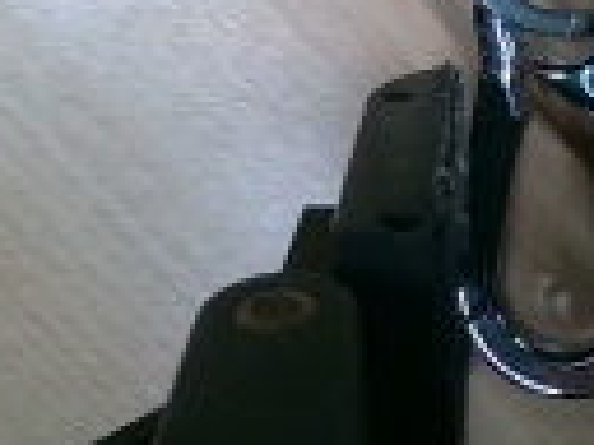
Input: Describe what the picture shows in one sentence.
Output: A blurry close-up shows a dark gripper next to a shiny, curved metal object on a pale, wood-like surface.
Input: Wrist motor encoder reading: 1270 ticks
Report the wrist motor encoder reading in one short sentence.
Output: The wrist motor encoder reads 1270 ticks.
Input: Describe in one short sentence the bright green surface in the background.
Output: The surface in the background isn't bright green; it is a pale beige-grey.
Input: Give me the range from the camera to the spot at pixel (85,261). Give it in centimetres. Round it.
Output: I'd say 12cm.
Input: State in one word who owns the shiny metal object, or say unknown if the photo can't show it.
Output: Unknown
